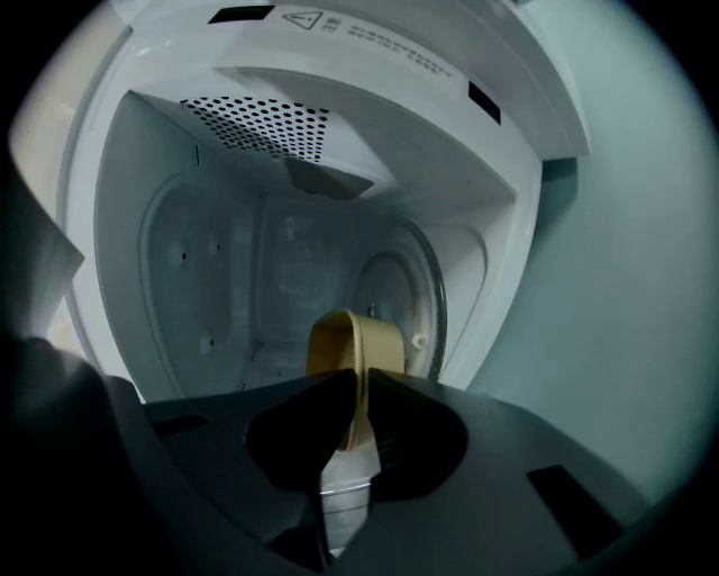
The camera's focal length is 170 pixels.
- At which pixel can you see the microwave, and how far away, in millimetres?
- [282, 260], 267 mm
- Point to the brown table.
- no brown table visible
